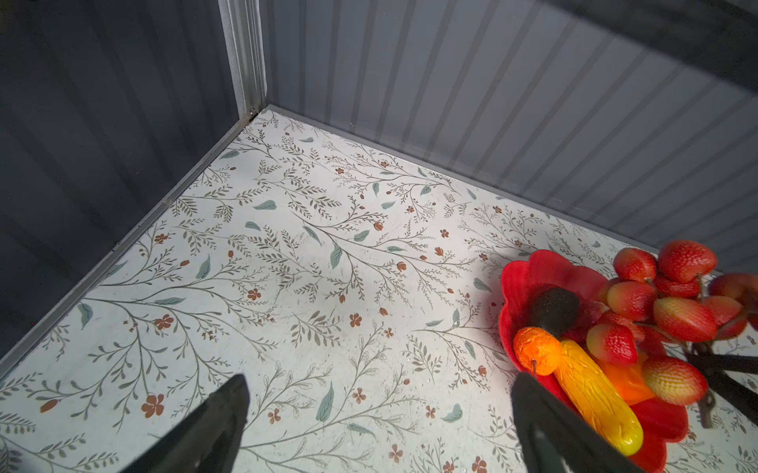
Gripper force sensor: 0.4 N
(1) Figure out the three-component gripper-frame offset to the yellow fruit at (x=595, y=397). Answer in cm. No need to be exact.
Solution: right 25 / down 21 / forward 13
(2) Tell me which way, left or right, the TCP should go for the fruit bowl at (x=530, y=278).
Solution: right
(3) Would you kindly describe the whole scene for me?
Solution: A scalloped red bowl holding colourful fruit-like items sits on the right of a pale, botanical-patterned surface. Red and yellow berry-like pieces on stems hang over the bowl, and grey ridged panels enclose the area behind and to the left. Two dark, blurry gripper fingers show at the bottom edge.
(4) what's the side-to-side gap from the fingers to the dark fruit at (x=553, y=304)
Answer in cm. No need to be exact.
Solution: right 24
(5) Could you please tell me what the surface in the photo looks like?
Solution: It is a white surface patterned with leafy sprigs and small reddish-brown flowers.
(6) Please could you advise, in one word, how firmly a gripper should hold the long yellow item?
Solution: Gently
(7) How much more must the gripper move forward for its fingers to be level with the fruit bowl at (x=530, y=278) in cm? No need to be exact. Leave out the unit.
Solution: 27
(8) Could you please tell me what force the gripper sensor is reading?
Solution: It reads 0.4 N.
